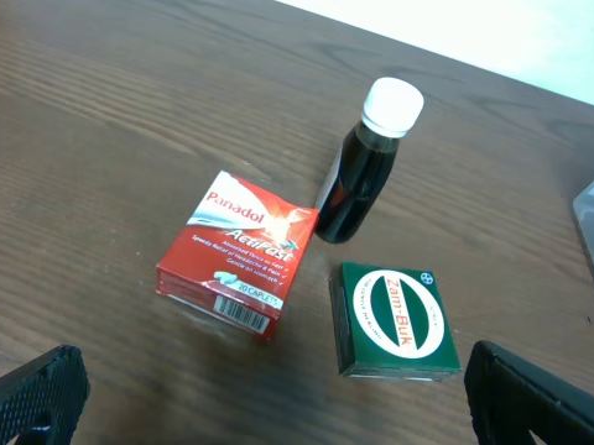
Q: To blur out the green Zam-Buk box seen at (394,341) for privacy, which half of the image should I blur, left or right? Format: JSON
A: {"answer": "right"}
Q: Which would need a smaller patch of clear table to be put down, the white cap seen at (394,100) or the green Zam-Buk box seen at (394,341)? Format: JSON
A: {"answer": "the white cap"}
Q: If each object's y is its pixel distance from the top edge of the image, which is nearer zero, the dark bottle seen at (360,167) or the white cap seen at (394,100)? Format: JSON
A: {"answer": "the white cap"}
